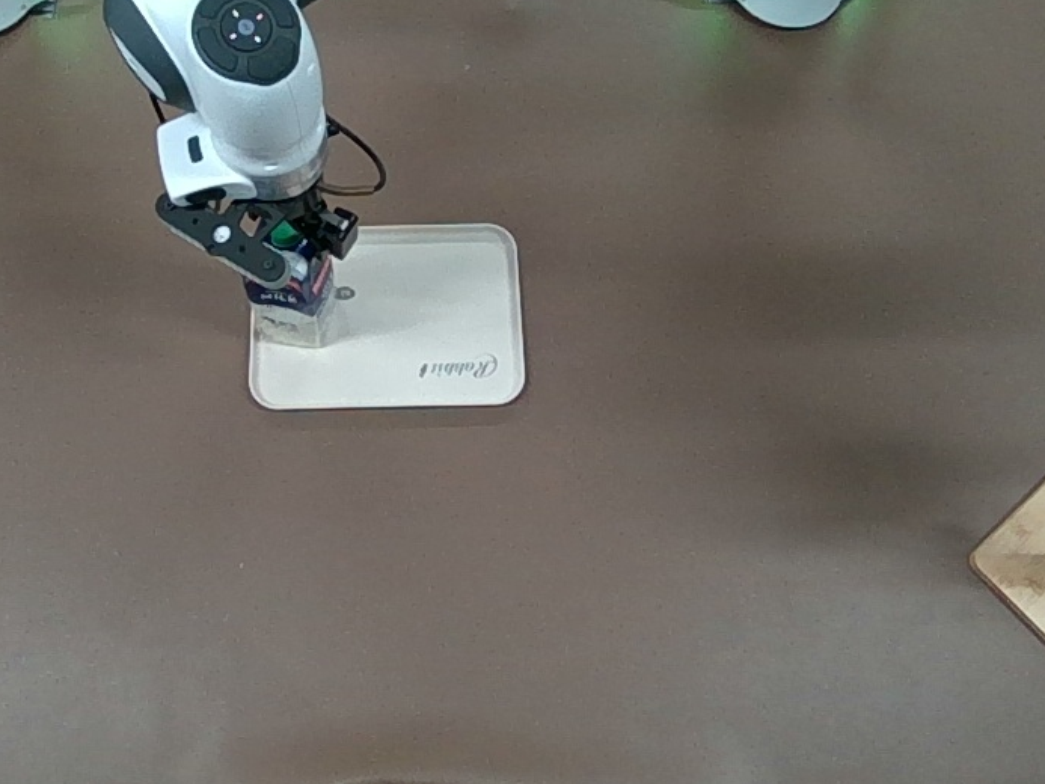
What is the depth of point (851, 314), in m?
1.127
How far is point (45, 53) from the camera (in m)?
1.277
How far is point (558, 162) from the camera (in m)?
1.204
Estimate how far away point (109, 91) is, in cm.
125.1
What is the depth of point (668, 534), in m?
1.046
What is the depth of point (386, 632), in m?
1.017
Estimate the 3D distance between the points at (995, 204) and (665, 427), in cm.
49.9
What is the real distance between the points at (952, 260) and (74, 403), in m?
1.019
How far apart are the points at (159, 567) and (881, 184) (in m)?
0.943
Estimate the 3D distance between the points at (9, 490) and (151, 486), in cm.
15.4
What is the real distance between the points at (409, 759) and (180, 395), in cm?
45.1
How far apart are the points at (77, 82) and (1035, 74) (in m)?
1.198
